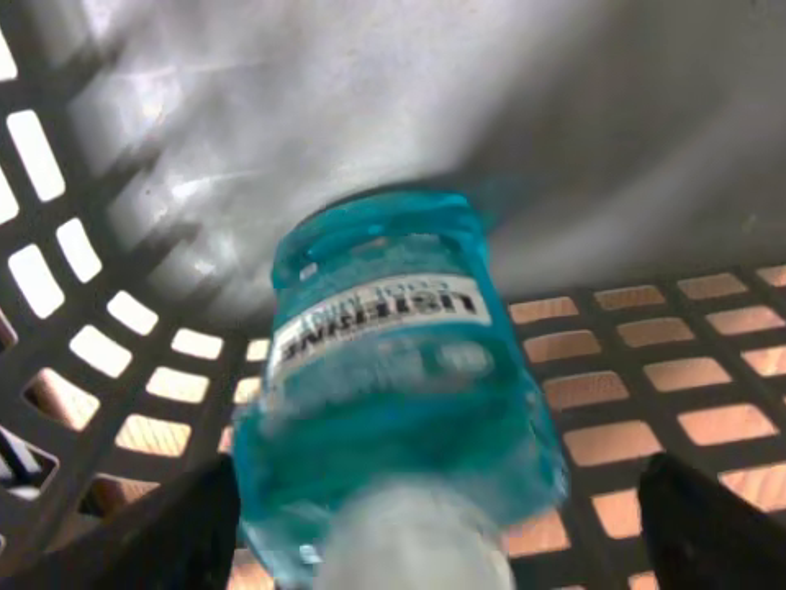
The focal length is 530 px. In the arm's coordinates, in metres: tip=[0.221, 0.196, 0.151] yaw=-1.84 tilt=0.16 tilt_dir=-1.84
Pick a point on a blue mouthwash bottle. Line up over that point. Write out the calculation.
Blue mouthwash bottle: at (390, 351)
Spot straight below the gripper: (429, 484)
Gap right in the picture ≈ -0.004 m
Gap up in the picture ≈ 0.012 m
Picture right, in the arm's axes = (cos(yaw), sin(yaw)) = (cos(-1.84), sin(-1.84)) = (-0.266, -0.964)
Picture up, in the arm's axes = (-sin(yaw), cos(yaw)) = (0.964, -0.266)
Move = gap right * picture right + gap up * picture up = -0.004 * (-0.266, -0.964) + 0.012 * (0.964, -0.266) = (0.013, 0.001) m
Goal = tip + move = (0.221, 0.196) + (0.013, 0.001) = (0.234, 0.197) m
Distance to move = sqrt(0.013^2 + 0.001^2) = 0.013 m
Lined up before moving (within 0.02 m)? 0.013 < 0.02, so yes
